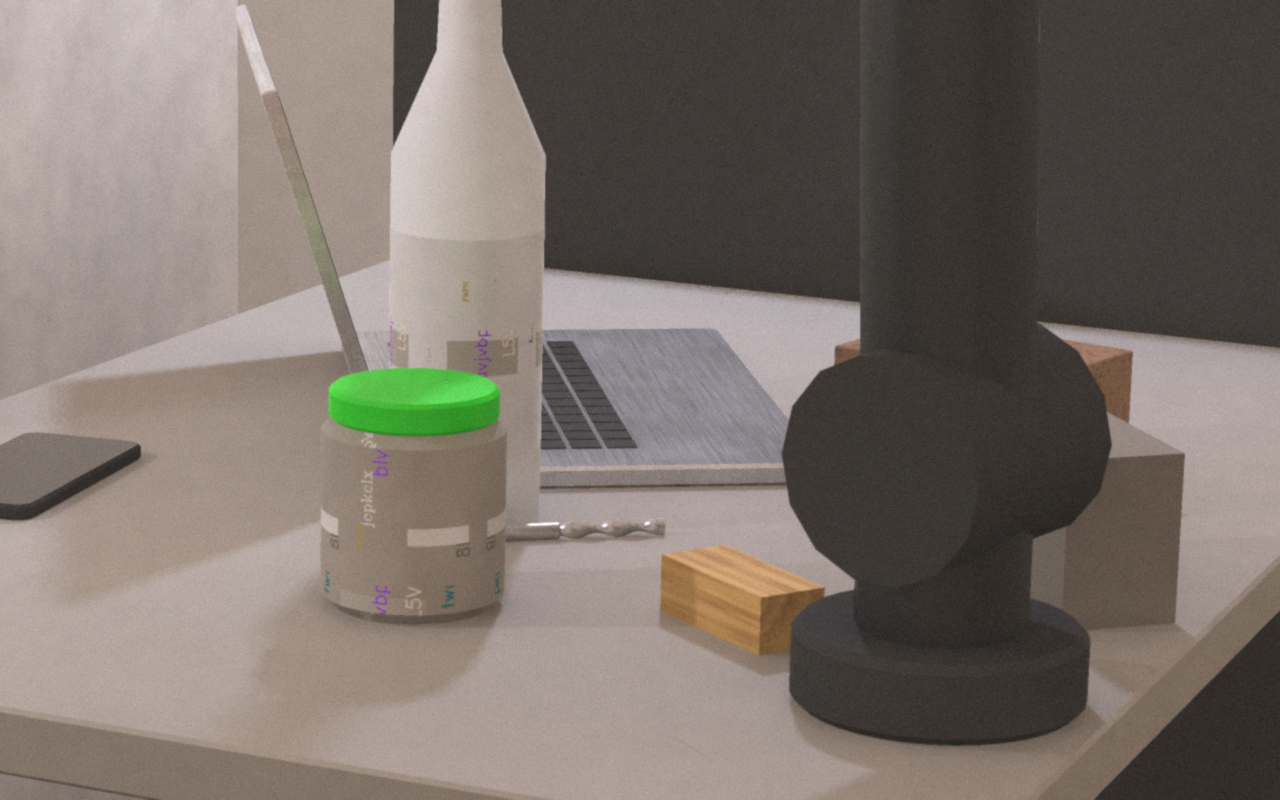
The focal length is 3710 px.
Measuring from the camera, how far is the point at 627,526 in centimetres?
184.1

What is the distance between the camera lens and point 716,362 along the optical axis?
7.154ft

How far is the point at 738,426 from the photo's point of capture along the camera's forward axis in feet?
6.645

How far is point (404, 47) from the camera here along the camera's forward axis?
8.261 ft

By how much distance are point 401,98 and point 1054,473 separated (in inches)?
41.80

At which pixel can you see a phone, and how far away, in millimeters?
[55, 469], 1914 millimeters

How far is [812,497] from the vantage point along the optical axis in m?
1.551

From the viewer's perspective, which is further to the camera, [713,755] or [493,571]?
[493,571]

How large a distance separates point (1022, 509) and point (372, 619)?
324 millimetres

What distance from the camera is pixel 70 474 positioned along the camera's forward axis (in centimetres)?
190.5

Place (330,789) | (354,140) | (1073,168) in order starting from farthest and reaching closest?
(354,140) → (1073,168) → (330,789)

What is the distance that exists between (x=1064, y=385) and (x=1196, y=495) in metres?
0.408

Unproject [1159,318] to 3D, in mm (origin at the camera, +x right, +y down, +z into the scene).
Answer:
(328, -51, 2341)

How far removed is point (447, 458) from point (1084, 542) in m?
0.293

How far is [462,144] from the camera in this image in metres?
1.791

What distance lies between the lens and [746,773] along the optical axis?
1.496 meters

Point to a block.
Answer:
[735, 596]

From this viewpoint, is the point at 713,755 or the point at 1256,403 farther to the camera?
the point at 1256,403

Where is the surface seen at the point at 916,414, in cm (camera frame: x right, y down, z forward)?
(11.3, 0.6, 151.2)
